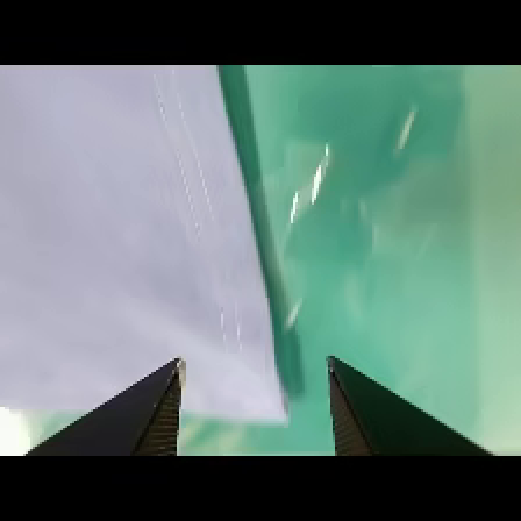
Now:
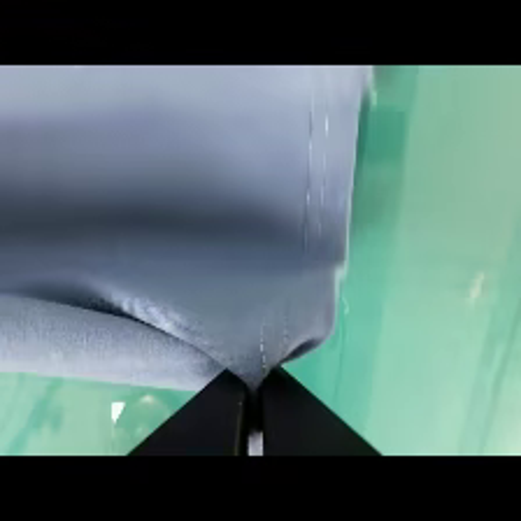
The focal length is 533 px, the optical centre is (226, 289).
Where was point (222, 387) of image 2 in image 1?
on the gripper
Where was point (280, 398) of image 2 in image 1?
on the gripper
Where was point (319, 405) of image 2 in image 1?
on the gripper
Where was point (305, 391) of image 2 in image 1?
on the gripper
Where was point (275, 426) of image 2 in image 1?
on the gripper
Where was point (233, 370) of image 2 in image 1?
on the gripper
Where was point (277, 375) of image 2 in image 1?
on the gripper
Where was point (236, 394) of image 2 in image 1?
on the gripper
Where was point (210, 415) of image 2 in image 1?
on the gripper
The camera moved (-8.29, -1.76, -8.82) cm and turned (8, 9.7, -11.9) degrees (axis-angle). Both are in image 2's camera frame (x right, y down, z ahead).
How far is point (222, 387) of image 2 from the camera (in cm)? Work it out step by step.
Match in image 1: it moves with the camera, so can't triangulate
Estimated depth ≈ 13.9 cm
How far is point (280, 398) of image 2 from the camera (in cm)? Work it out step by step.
Match in image 1: it moves with the camera, so can't triangulate
Estimated depth ≈ 13.4 cm
